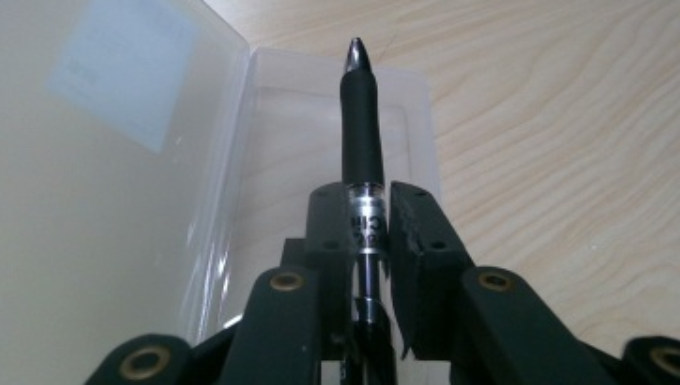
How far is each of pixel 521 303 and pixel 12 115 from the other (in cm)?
10.7

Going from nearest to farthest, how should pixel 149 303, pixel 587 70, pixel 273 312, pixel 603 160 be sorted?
pixel 273 312 → pixel 149 303 → pixel 603 160 → pixel 587 70

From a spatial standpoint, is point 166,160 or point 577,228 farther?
point 577,228

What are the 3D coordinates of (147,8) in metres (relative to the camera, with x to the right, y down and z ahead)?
(-0.059, -0.056, 0.122)

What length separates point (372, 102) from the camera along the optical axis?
124 millimetres

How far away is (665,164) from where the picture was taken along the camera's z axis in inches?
8.03

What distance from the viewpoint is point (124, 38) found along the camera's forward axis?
4.43 inches

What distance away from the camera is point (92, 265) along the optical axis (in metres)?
0.095

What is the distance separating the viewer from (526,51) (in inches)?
9.02

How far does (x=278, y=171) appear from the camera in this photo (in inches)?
6.19

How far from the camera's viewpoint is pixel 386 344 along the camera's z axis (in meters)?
0.083

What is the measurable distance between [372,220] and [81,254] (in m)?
0.068

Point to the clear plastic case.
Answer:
(117,154)

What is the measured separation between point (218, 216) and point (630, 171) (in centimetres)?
19.0

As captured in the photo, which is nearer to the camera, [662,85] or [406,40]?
[406,40]

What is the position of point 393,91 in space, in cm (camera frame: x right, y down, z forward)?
(2.3, -4.5, 18.1)

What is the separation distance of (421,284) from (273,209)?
0.274 ft

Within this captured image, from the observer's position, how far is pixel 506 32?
0.235 m

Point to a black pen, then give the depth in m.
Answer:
[361,126], 0.113 m
